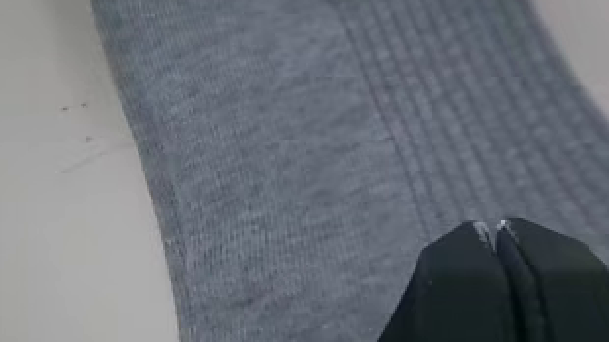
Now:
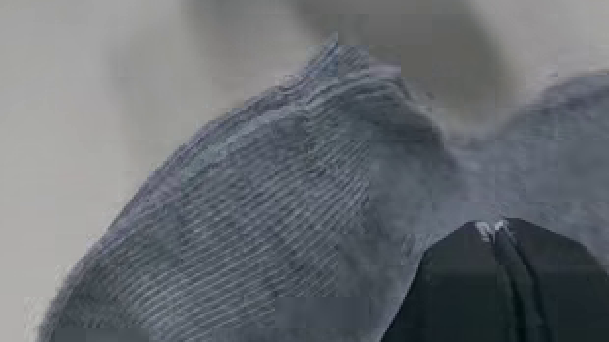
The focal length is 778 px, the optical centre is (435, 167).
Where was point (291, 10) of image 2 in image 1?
out of view
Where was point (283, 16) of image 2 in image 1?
out of view
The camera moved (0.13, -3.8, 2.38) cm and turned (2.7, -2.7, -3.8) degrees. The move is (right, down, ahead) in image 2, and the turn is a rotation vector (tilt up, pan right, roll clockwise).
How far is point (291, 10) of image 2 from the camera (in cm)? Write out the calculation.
Match in image 1: out of view, so can't triangulate
Depth ~ 20.7 cm
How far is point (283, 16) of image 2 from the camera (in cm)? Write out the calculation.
Match in image 1: out of view, so can't triangulate
Depth ~ 20.6 cm
